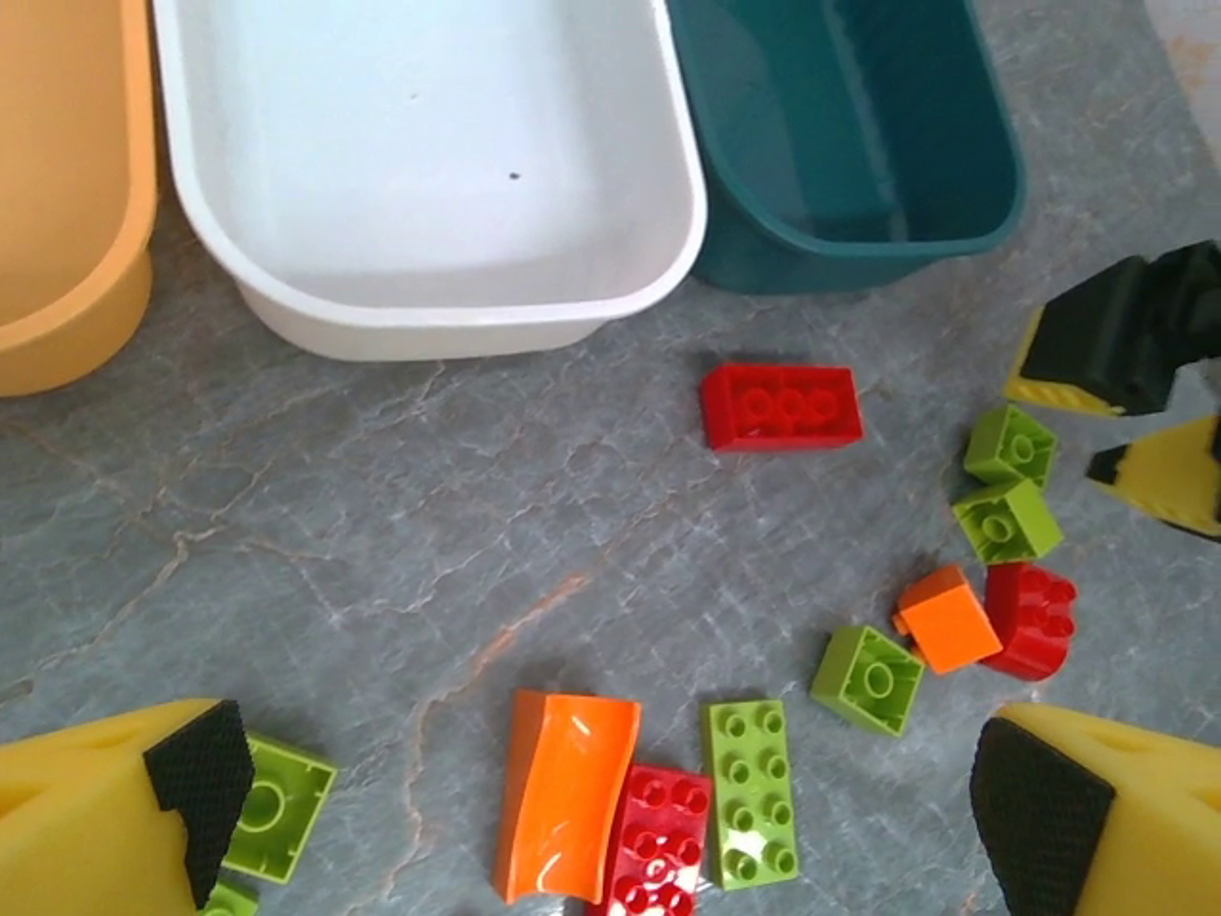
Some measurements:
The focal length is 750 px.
**Question:** Is the width of the lone red brick seen at (779, 405) over 60mm? Yes or no?
**Answer:** No.

**Question:** The lone red brick seen at (779, 405): which way does the orange curved brick seen at (563, 792) have to move to get there, right or left?
**Answer:** Right.

**Question:** Toward which side of the frame must the orange curved brick seen at (563, 792) be moved to get to the lime plate seen at (750, 792)? Say left or right.
**Answer:** Right.

**Question:** Which way in the image, up or down, should the robot move the lone red brick seen at (779, 405) to put it at the orange curved brick seen at (563, 792)?
**Answer:** Down.

**Question:** If the robot picked up the lone red brick seen at (779, 405), which way would it have to carry it in the image to reach the lime plate seen at (750, 792), down or up?
**Answer:** Down.

